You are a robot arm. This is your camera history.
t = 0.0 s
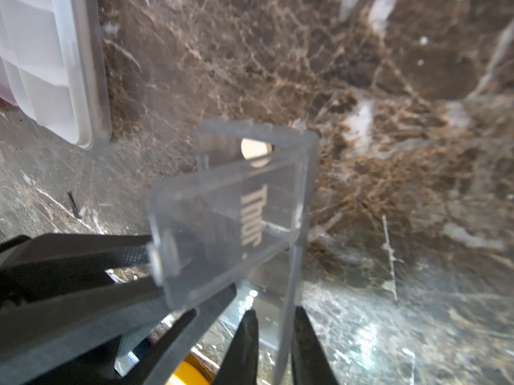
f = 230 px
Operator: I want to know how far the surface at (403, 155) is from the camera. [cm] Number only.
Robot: 6.8
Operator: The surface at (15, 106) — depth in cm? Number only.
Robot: 19.3
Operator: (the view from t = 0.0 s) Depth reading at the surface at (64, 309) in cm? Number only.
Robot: 7.7
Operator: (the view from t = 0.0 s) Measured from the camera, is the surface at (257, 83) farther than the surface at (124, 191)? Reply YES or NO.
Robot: NO
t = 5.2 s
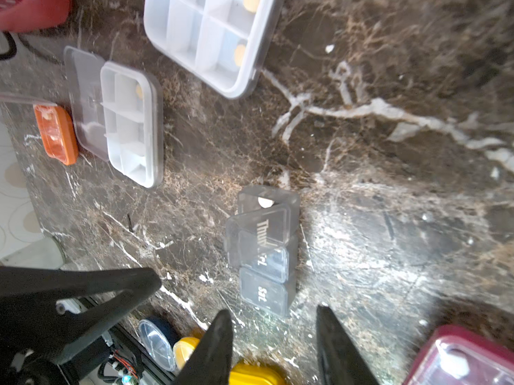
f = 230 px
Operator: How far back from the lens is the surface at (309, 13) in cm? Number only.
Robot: 11.9
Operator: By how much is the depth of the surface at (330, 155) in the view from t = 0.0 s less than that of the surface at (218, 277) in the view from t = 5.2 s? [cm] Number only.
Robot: 15.3
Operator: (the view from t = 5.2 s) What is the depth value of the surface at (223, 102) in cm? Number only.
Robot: 16.8
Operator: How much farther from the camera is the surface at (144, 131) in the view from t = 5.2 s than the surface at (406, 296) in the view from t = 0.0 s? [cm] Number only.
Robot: 12.1
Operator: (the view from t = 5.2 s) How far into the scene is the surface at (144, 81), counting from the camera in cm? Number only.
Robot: 19.0
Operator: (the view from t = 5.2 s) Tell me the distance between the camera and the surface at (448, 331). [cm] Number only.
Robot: 11.3
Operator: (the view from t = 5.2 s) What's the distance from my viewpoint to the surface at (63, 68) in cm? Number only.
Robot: 28.6
